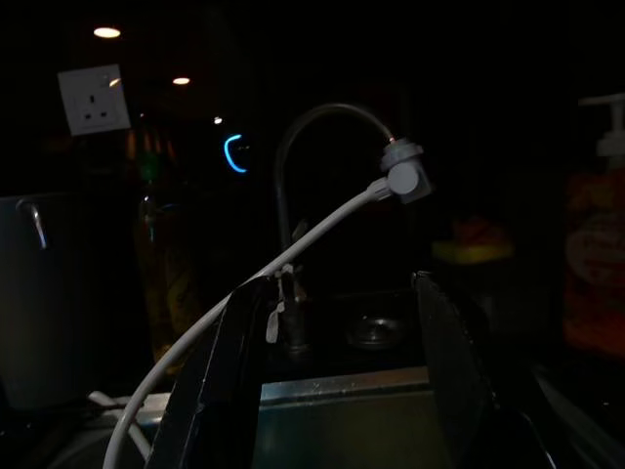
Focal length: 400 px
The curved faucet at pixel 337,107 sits 0.422 m from the camera.
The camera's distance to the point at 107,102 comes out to 0.531 m.
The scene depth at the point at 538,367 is 0.438 m.
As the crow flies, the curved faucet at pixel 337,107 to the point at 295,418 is 0.354 m.
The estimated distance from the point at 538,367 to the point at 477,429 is 0.450 m.
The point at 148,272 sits 0.478 m from the camera.
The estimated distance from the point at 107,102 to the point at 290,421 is 0.470 m.
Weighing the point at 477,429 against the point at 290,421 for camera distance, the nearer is the point at 477,429.
